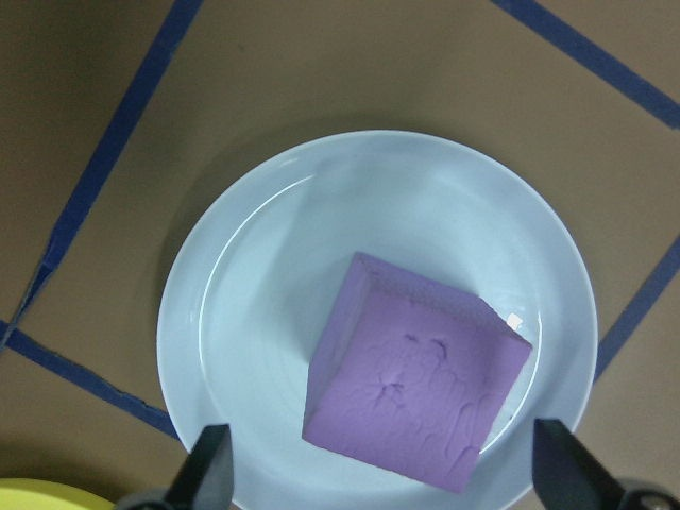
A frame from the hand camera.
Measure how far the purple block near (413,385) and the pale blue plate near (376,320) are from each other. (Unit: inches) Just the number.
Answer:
1.0
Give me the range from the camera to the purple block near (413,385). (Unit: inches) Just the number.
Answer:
6.6
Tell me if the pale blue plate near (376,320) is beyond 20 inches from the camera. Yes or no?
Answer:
No
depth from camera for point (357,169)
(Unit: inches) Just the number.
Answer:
8.7
